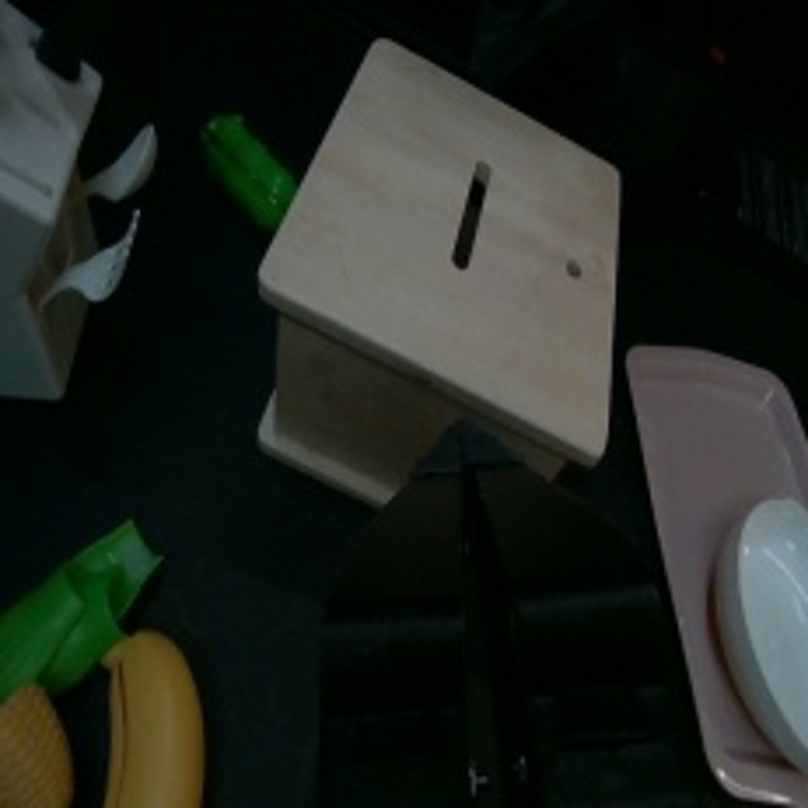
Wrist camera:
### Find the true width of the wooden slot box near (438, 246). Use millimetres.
around 148 mm

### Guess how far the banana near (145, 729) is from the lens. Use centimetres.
around 21.0 cm

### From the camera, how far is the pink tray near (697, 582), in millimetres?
around 328 mm

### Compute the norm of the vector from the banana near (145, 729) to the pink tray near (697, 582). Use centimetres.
around 29.2 cm

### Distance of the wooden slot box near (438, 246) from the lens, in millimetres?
around 248 mm

